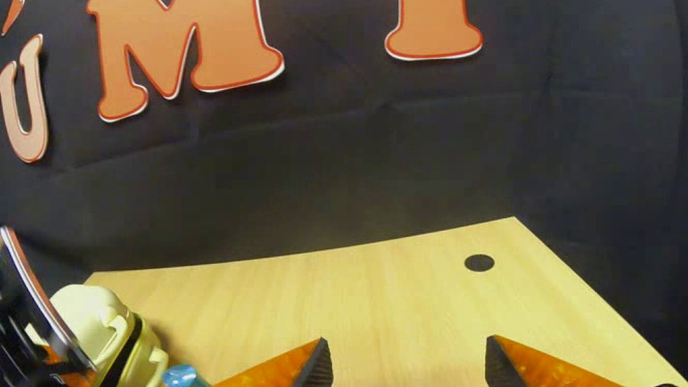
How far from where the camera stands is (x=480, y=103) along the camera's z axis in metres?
0.518

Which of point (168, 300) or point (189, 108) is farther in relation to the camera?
point (168, 300)

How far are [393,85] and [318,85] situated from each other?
0.119 m

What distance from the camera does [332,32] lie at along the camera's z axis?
44.8 cm

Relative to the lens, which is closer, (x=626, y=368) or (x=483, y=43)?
(x=626, y=368)

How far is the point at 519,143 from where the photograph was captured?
22.07 inches

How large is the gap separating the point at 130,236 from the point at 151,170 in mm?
210

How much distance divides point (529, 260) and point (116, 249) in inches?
35.02

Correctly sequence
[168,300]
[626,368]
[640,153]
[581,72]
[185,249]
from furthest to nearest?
[185,249], [168,300], [581,72], [640,153], [626,368]

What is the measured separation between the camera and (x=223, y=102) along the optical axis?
1.632 ft

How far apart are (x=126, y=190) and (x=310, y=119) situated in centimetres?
41.2

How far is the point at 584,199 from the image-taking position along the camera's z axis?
562 millimetres

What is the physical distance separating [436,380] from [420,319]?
122 mm

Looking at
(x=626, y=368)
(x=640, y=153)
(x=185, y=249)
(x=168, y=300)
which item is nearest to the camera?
(x=626, y=368)

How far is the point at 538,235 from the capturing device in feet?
2.215

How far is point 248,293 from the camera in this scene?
58.0cm

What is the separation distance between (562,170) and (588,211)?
0.117m

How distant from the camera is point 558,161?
1.909 ft

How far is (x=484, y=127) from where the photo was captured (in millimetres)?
543

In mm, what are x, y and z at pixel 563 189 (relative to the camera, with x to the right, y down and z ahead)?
(475, -11, 612)

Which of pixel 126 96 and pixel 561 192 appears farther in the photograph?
pixel 561 192

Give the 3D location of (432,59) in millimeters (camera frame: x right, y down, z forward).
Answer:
(134, -243, 475)

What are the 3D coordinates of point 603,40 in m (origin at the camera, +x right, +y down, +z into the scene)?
(0.451, -0.323, 0.402)
